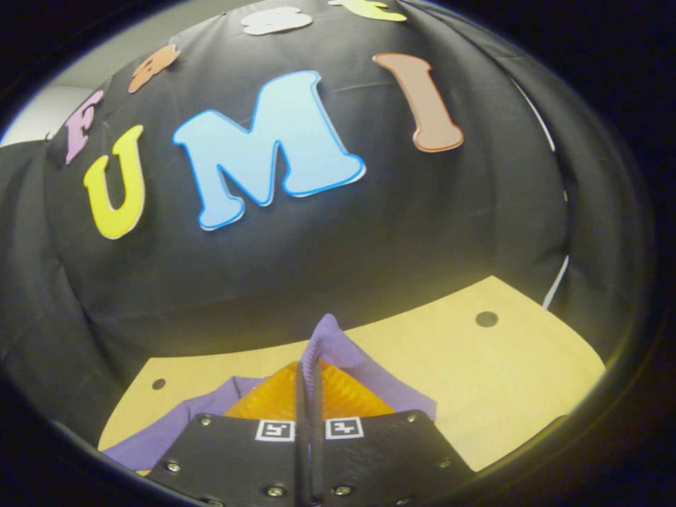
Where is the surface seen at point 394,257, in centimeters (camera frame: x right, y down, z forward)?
(12.2, 0.9, 47.6)

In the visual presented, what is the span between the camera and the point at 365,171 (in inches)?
15.57

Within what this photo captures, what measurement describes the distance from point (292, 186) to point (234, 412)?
0.395 m

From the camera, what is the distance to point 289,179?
38.7cm

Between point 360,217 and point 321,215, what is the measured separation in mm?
75

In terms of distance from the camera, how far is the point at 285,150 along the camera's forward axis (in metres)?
0.367

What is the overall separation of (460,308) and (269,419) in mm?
542

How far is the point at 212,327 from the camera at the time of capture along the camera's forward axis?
500 millimetres

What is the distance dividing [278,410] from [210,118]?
0.537m

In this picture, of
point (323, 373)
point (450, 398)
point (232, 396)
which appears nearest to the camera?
point (323, 373)

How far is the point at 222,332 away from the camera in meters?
0.506

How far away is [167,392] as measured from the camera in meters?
0.355

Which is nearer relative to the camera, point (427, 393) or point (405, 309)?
point (427, 393)

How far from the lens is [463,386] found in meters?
0.279

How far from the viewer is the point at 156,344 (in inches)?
20.54

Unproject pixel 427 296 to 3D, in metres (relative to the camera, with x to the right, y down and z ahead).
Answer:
(0.228, 0.119, 0.533)

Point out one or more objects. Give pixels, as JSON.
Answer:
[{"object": "counter", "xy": [489, 380]}]
